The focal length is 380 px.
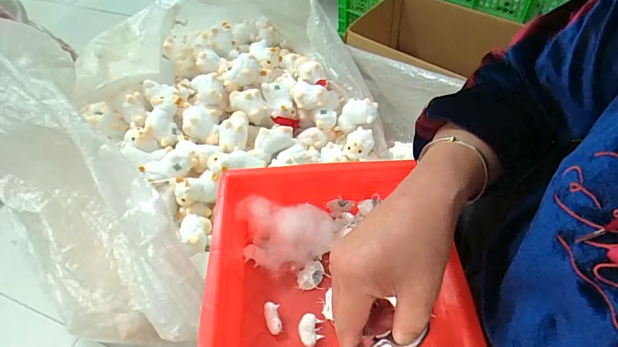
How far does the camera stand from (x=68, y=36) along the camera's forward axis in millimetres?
1731

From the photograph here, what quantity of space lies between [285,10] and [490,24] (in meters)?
0.599

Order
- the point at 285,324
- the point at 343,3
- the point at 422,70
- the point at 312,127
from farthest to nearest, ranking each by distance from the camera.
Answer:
the point at 343,3, the point at 312,127, the point at 422,70, the point at 285,324

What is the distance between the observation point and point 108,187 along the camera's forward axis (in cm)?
50.0

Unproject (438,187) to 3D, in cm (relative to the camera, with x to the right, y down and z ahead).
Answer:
(9.7, 1.0, 28.3)

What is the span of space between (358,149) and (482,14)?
55.7cm

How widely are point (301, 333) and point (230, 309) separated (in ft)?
0.287

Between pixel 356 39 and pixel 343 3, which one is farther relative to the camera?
pixel 343 3

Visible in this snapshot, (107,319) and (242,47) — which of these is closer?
(107,319)

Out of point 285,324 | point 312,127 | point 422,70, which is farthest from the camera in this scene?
point 312,127

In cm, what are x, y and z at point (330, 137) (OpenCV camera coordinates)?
(5.9, -9.7, 102.9)

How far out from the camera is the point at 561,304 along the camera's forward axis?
0.250 metres

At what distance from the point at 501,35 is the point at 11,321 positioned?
1490 millimetres

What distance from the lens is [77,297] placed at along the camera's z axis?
0.605m

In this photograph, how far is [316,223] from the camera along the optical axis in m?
0.431

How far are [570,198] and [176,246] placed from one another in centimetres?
44.2

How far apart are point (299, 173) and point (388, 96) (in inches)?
25.29

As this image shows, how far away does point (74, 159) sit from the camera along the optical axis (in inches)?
22.10

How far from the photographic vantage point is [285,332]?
1.363ft

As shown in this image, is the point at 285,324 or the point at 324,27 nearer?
the point at 285,324

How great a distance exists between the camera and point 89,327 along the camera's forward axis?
2.097ft

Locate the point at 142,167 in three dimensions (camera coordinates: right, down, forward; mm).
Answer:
(-362, -12, 824)

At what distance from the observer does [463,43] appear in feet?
3.739
